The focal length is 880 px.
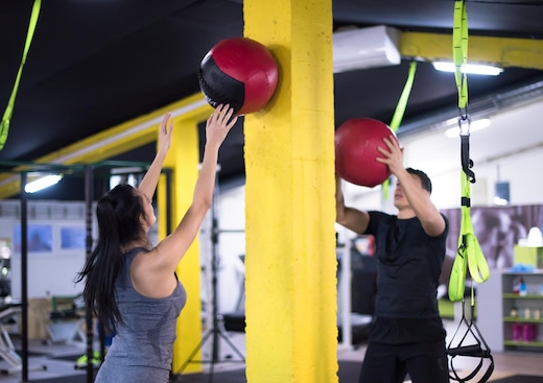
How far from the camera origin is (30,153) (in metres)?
10.7

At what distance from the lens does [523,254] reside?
36.0 feet

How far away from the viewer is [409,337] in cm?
387

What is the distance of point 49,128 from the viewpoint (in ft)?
32.3

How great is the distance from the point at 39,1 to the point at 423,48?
3.81 m

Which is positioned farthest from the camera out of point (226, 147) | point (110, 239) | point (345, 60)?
point (226, 147)

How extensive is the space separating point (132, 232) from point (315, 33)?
1.89 meters

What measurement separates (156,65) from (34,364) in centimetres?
367

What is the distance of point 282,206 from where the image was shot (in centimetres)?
416

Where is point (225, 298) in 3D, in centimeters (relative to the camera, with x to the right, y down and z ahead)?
(-85, 197, 1605)

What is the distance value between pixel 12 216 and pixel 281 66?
10.3 meters

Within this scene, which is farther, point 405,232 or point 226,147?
point 226,147

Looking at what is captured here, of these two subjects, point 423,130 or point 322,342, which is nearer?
point 322,342

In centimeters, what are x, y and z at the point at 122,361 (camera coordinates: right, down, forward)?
(-46, 53, 270)

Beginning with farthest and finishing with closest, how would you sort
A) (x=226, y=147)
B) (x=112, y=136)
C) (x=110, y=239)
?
(x=226, y=147) > (x=112, y=136) > (x=110, y=239)

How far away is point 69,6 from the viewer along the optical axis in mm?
6472

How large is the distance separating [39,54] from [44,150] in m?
3.29

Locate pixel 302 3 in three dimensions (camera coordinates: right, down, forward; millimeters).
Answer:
(149, -910, 4249)

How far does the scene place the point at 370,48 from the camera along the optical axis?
23.9ft

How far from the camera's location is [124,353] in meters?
2.71

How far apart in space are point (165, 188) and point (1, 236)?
5421mm

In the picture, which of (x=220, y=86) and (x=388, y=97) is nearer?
(x=220, y=86)

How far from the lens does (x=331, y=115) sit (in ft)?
14.4
